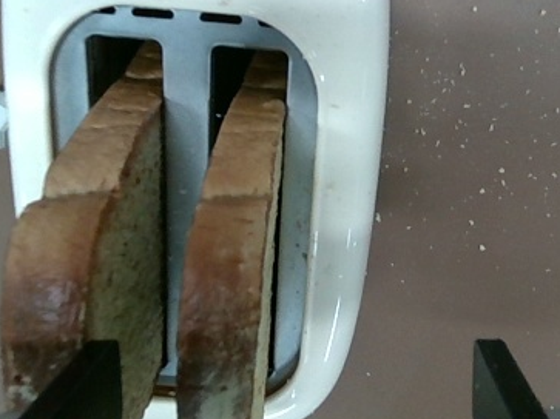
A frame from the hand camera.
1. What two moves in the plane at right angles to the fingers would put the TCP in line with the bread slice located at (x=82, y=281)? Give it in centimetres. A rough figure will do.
left 5, up 3
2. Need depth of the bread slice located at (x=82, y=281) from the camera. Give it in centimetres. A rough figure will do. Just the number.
14
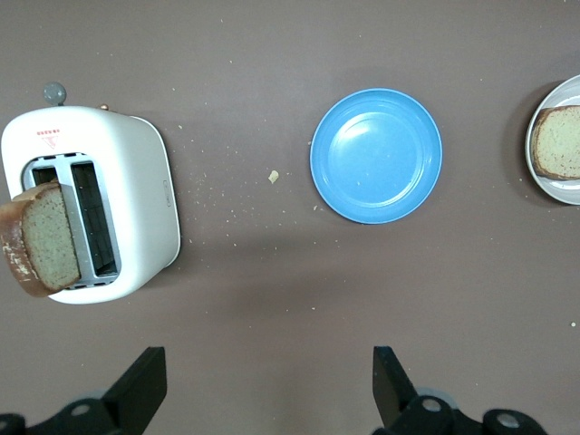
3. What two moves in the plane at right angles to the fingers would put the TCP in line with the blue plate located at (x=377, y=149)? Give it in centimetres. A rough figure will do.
right 14, up 14
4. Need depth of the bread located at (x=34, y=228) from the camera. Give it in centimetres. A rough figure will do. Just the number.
33
